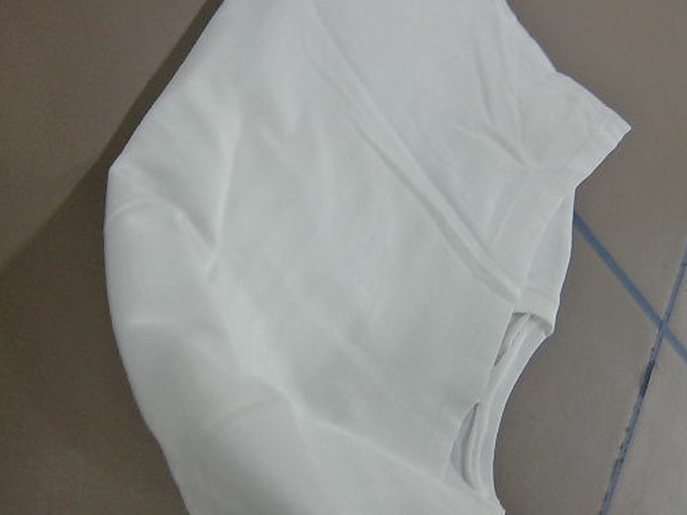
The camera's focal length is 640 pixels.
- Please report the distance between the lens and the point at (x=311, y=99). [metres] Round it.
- 0.38 m.
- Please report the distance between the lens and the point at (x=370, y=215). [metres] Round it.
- 0.41 m.
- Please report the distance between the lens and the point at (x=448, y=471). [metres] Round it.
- 0.46 m.
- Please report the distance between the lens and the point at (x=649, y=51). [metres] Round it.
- 0.63 m.
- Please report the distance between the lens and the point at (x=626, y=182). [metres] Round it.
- 0.61 m.
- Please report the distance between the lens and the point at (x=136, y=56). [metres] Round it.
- 0.31 m.
